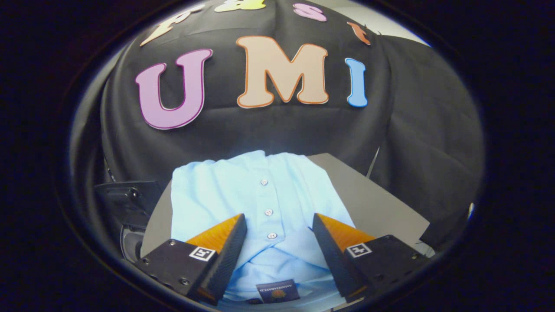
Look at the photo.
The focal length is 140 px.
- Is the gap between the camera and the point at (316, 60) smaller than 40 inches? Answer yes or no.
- yes
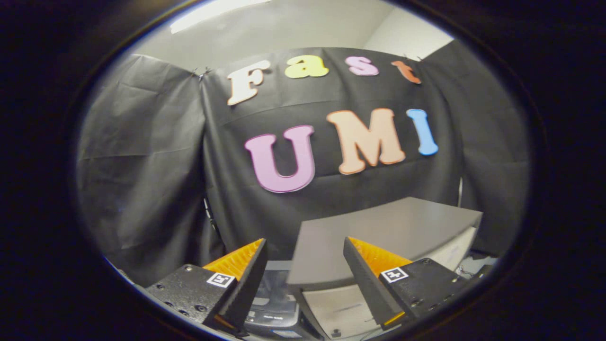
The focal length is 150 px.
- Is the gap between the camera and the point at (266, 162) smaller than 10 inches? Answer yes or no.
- no
